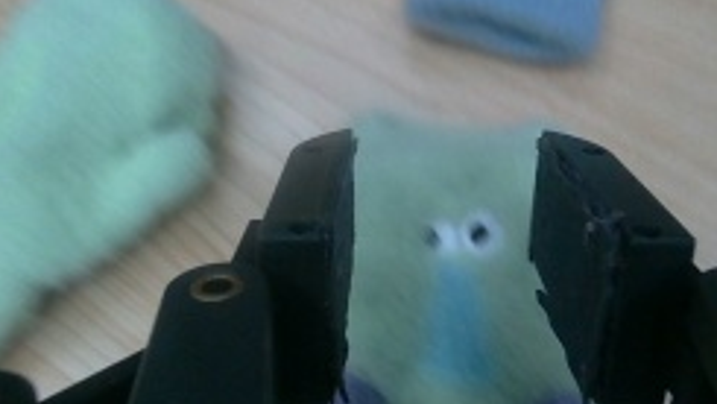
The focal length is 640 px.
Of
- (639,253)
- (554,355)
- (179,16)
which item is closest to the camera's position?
(639,253)

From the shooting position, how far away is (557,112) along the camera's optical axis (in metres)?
0.184

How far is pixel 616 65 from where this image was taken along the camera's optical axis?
7.50 inches

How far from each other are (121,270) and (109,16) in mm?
68

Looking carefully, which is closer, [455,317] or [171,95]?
[455,317]

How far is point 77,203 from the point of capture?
0.518ft

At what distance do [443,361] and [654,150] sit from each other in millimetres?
92

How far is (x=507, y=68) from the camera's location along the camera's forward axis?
0.630 feet

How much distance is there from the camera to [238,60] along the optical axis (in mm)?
199

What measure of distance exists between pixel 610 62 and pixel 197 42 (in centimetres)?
12.3

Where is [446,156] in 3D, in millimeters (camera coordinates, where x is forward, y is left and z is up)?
(151, -21, 11)

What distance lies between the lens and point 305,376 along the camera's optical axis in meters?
0.078

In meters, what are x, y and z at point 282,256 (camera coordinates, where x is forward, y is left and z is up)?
(0.074, 0.009, -0.006)

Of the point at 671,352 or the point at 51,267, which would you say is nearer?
the point at 671,352

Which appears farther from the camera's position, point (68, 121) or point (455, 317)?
point (68, 121)

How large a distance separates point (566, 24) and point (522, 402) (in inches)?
4.15

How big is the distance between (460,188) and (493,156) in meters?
0.011

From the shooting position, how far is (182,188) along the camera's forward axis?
16.5 cm

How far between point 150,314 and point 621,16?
167 mm

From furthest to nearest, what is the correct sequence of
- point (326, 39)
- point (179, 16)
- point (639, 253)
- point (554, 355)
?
point (326, 39), point (179, 16), point (554, 355), point (639, 253)

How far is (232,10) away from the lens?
20.8 centimetres

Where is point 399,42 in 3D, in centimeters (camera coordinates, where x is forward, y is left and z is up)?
(19.9, -1.3, 5.1)

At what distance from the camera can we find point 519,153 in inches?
5.88
